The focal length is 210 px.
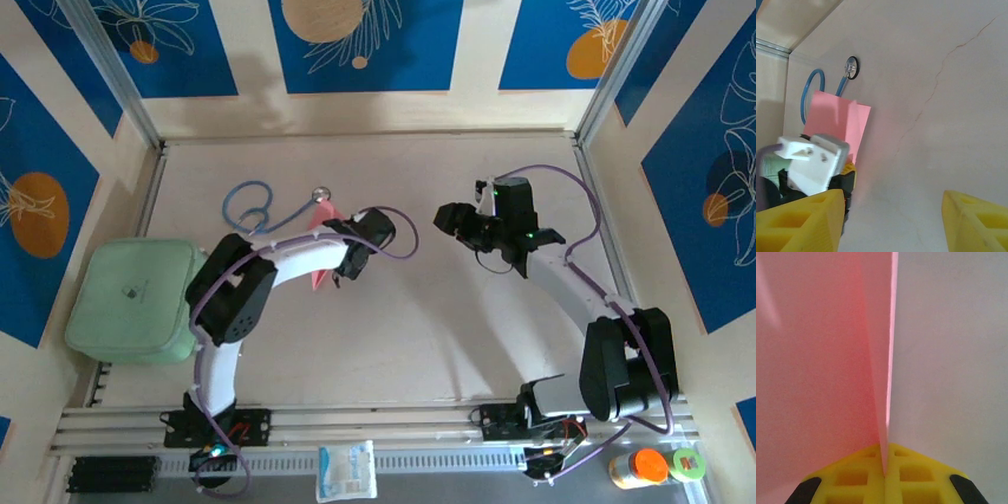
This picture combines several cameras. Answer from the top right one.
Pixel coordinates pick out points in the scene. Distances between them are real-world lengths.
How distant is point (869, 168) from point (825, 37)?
37.8cm

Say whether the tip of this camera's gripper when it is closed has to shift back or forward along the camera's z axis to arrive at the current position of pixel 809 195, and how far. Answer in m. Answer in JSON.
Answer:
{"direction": "forward", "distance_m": 0.141}

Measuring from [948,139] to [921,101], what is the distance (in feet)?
0.22

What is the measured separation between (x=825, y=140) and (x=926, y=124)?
130mm

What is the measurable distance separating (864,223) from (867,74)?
26.1cm

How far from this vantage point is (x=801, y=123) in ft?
1.97

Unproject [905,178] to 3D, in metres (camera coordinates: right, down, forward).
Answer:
(0.033, 0.074, 0.289)

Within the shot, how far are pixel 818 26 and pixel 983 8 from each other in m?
0.48

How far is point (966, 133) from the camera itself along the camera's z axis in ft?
0.75

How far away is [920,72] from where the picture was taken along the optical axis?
288mm

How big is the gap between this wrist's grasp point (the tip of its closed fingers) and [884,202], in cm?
23.7

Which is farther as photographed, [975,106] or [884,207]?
[884,207]

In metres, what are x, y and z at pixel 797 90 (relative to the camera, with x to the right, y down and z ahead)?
(-0.267, -0.112, 0.660)

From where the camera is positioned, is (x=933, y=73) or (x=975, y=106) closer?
(x=975, y=106)

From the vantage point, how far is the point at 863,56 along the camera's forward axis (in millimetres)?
398

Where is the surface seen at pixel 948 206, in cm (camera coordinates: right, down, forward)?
(2.7, 3.3, 8.3)

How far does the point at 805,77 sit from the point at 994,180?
1.891 feet

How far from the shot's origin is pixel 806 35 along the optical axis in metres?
0.66

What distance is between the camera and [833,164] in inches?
8.72

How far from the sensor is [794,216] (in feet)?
0.24

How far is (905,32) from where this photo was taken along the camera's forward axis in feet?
1.04

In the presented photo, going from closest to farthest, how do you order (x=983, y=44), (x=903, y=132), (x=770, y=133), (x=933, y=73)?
(x=983, y=44) < (x=933, y=73) < (x=903, y=132) < (x=770, y=133)

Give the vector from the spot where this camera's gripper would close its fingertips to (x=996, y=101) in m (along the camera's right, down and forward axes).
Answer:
(0.113, -0.059, 0.114)

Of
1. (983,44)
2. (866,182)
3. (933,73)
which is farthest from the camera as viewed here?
(866,182)

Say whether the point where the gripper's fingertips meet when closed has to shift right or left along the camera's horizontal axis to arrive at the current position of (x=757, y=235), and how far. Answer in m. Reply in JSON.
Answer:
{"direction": "left", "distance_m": 0.041}

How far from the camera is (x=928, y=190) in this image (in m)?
0.26

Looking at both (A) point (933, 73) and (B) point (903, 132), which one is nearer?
(A) point (933, 73)
